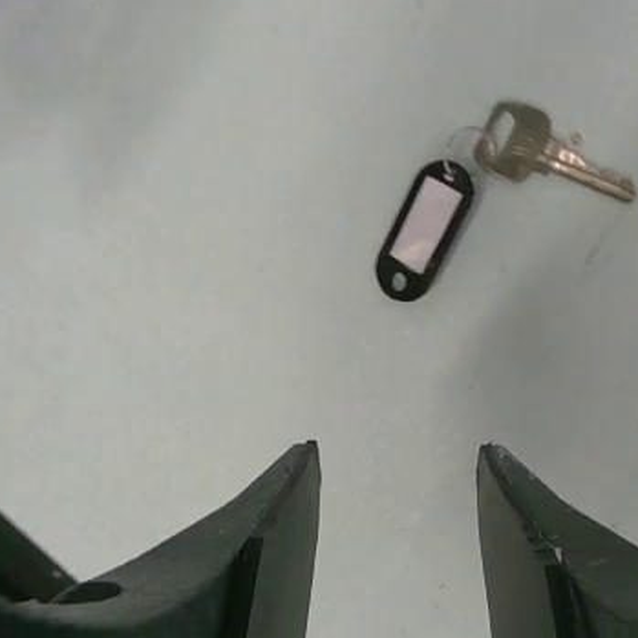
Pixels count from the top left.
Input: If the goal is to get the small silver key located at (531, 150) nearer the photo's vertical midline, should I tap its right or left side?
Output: right
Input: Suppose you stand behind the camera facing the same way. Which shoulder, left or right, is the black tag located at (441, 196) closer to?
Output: right
